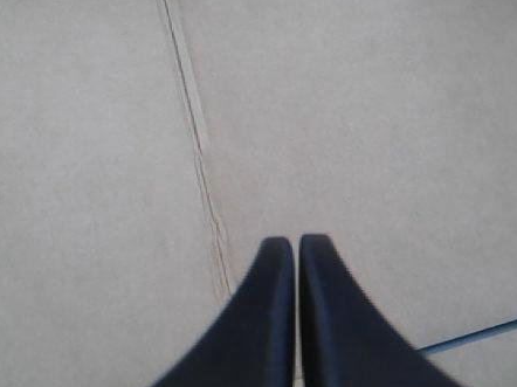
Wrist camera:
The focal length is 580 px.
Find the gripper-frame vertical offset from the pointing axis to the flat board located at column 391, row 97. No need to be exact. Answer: Down by 0.04 m.
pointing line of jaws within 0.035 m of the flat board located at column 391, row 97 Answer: No.
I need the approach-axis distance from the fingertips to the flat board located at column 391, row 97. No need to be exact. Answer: Approximately 0.23 m.
